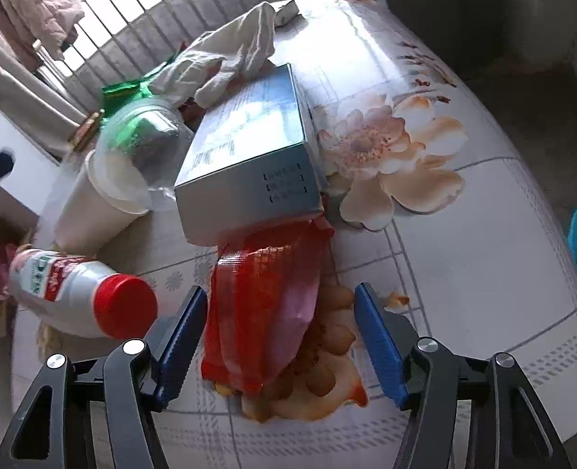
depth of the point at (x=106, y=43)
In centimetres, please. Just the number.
130.7
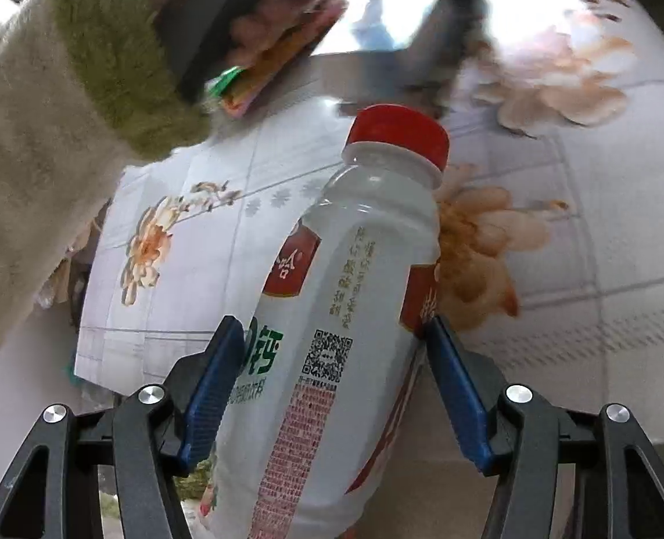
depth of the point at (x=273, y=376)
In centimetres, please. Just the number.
10.6
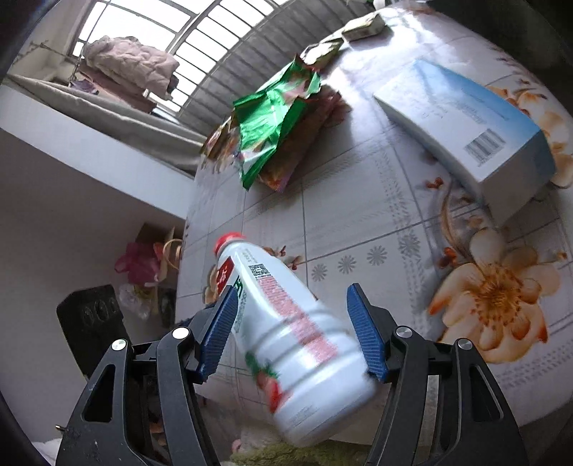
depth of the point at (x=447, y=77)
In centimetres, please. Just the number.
10.7
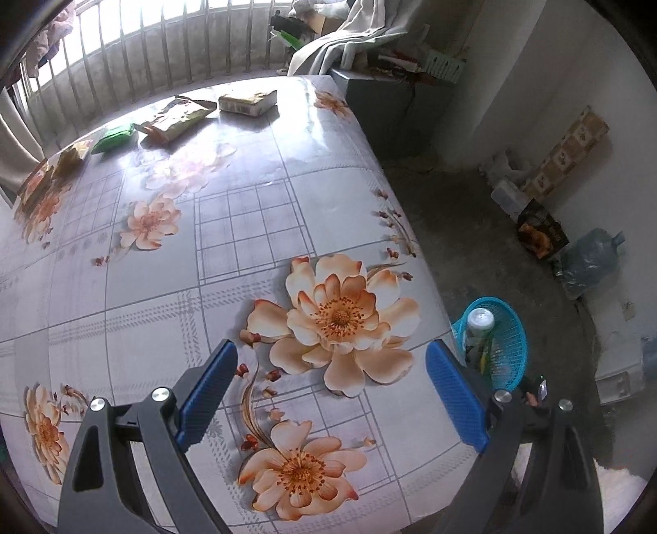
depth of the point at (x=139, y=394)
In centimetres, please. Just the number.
13.6
